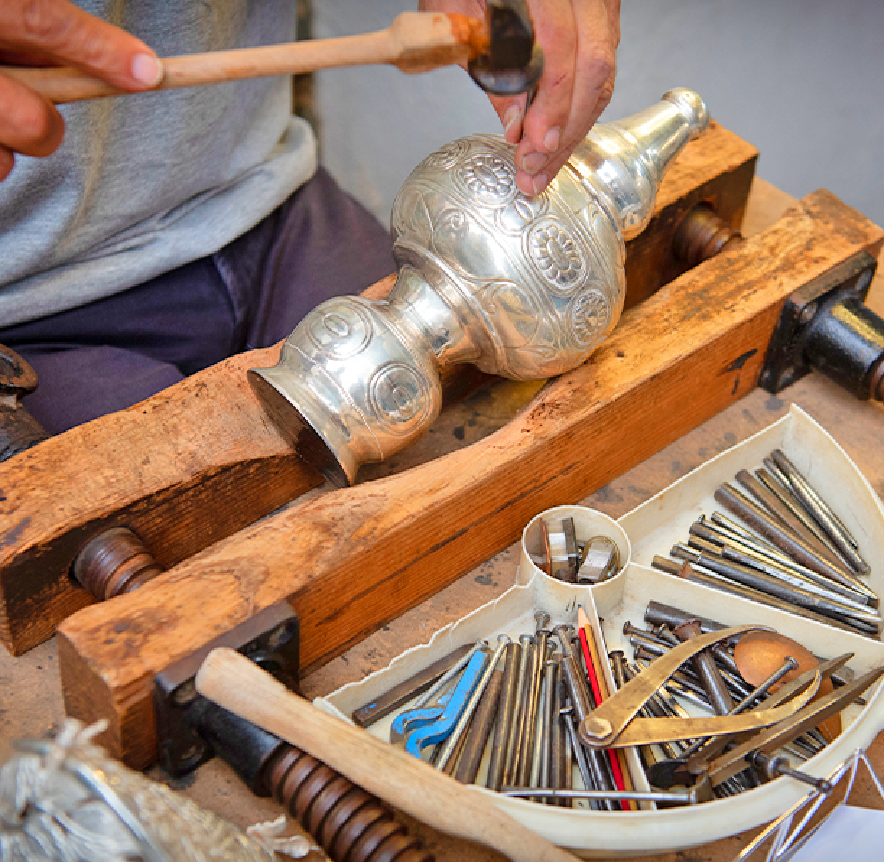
Please report the distance between the lens and the wooden plank at x=464, y=487. Use inches. 31.3 inches
how far between the engraved silver vessel at x=474, y=285 and the brass tool at x=659, y=729
Use inches. 10.4 inches
i need the depth for the engraved silver vessel
Use inches. 30.9 inches
